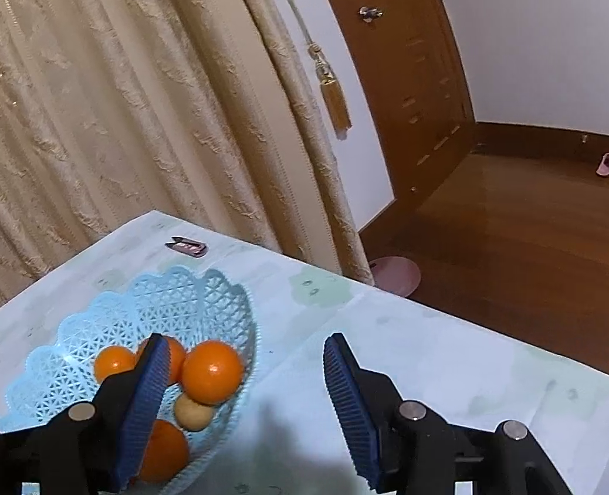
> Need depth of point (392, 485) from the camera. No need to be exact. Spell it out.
sixty-five millimetres
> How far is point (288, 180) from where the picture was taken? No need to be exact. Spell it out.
nine hundred eighty-nine millimetres
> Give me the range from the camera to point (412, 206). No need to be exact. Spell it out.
one thousand seven hundred forty-six millimetres
